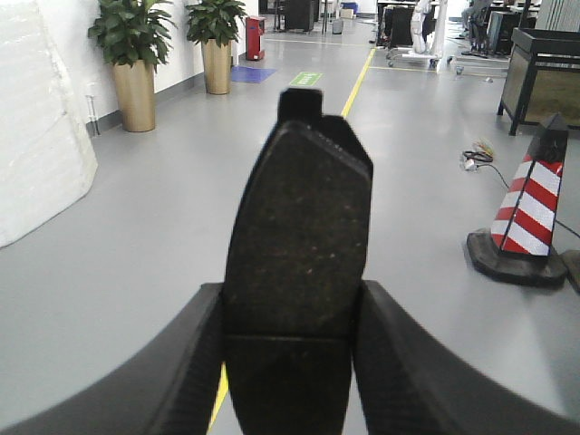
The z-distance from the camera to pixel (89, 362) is 1.424 metres.
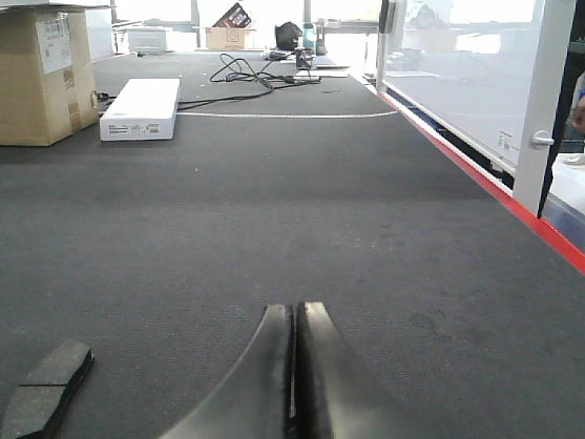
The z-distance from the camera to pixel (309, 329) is 0.103 metres.
